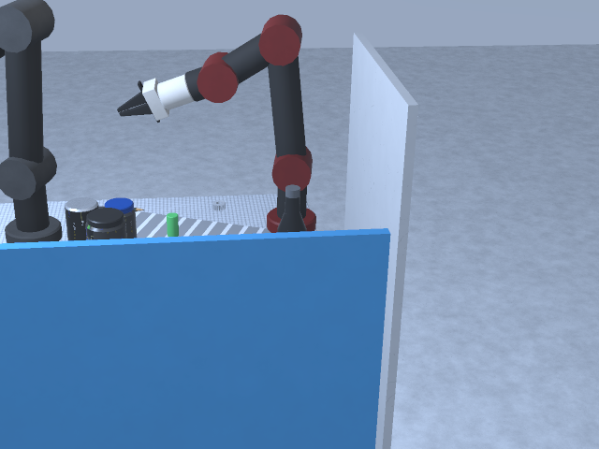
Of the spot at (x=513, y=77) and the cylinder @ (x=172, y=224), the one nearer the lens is the cylinder @ (x=172, y=224).
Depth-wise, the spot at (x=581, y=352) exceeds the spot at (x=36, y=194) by 1.01 m.
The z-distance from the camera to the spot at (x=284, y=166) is 2.11 m.
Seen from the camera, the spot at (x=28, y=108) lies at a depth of 1.98 m.
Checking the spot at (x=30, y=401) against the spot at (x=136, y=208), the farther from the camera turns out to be the spot at (x=136, y=208).
